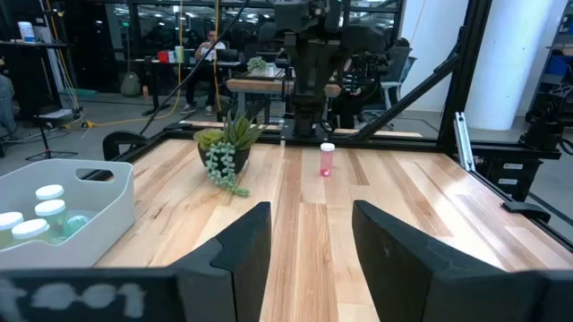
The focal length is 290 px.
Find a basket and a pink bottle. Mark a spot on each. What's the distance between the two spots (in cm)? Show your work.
Basket: pixel (98, 199), depth ≈ 42.3 cm
Pink bottle: pixel (327, 147), depth ≈ 57.8 cm
Offset in the image plane ≈ 36.6 cm
Depth offset = 57.8 - 42.3 = 15.5 cm
Total distance = sqrt(offset in the image plane^2 + depth offset^2) = sqrt(36.6^2 + 15.5^2) = 39.7 cm
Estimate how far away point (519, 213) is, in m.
0.472
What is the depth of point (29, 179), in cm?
37.9
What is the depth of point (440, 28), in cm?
352.9
